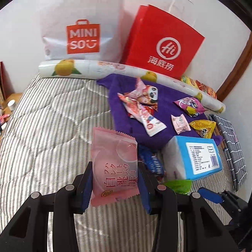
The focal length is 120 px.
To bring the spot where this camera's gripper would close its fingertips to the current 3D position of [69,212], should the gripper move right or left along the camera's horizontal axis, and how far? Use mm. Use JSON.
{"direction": "left", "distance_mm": 19}

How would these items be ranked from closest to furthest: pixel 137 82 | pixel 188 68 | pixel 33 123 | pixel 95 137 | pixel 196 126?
pixel 95 137 < pixel 33 123 < pixel 137 82 < pixel 196 126 < pixel 188 68

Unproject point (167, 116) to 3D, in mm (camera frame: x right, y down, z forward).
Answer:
(118, -29, 326)

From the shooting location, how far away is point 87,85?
307 millimetres

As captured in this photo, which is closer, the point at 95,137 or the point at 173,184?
the point at 95,137

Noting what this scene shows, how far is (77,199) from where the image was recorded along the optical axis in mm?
63

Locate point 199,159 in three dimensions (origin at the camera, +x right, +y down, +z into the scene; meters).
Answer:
(0.144, 0.062, 0.193)

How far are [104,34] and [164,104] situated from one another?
0.878ft

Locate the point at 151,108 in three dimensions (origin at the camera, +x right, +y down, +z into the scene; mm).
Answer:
(63, -43, 290)

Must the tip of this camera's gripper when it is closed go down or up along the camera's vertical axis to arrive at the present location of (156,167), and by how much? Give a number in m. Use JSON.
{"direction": "down", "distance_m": 0.022}

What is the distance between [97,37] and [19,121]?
27.7 cm

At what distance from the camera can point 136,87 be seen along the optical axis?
0.29 meters

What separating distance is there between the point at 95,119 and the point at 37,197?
0.20 metres

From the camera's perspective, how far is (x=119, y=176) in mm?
101

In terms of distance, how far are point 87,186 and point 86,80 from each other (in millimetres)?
314

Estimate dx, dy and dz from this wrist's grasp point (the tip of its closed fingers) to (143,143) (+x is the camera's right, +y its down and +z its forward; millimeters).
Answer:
(42, -15, 78)

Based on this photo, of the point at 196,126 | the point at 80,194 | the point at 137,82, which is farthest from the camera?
the point at 196,126

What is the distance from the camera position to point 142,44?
0.30 m

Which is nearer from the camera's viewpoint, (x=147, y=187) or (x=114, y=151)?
(x=147, y=187)

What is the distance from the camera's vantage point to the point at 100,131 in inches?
4.41

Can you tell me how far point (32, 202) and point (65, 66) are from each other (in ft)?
1.04

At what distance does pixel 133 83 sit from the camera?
33.4 cm

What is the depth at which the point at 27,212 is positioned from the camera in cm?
3.9

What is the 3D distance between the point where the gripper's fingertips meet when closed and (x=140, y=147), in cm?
8.5

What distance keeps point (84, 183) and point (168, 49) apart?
1.353 feet

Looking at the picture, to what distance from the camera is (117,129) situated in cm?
20.0

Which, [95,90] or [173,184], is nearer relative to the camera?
[173,184]
